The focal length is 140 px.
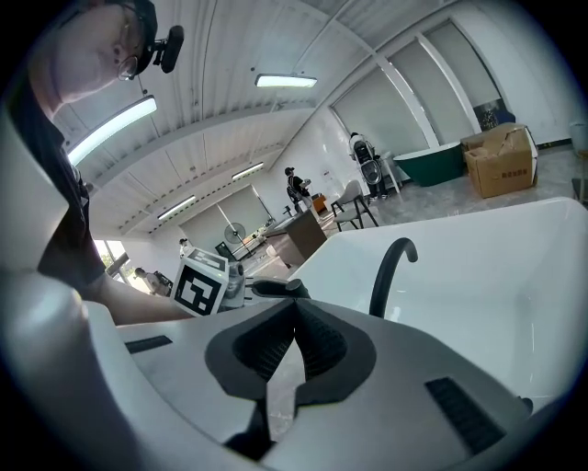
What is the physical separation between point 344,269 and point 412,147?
10.527ft

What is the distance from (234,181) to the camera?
4.54m

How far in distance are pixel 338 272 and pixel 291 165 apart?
474.3 centimetres

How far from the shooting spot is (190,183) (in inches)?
124.58

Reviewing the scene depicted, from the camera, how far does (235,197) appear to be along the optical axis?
454.2cm

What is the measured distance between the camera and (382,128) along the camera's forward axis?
93.88 inches

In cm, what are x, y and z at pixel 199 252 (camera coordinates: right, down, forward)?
(-14.3, 3.2, 18.6)

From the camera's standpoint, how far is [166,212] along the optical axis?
116.28 inches

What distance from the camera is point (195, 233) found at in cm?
391.4

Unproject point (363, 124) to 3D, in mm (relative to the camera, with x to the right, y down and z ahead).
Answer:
(1648, -2543, 2634)

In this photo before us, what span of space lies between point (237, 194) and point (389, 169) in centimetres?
449.0

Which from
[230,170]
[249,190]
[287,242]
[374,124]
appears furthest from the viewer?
[249,190]

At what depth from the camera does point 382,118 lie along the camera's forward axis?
224.1 centimetres

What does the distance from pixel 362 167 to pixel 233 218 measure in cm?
406.2

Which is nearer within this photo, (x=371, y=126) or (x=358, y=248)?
(x=358, y=248)

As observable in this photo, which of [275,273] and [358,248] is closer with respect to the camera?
[358,248]

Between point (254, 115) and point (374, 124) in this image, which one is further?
point (374, 124)

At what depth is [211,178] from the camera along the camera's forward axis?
11.302 ft

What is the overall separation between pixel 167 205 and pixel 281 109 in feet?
12.30

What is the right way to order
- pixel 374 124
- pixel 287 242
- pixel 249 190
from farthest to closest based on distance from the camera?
1. pixel 249 190
2. pixel 374 124
3. pixel 287 242

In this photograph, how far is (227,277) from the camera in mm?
157

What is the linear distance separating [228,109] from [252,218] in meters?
3.43

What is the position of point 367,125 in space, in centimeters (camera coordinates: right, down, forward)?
(173.1, -248.2, 257.3)
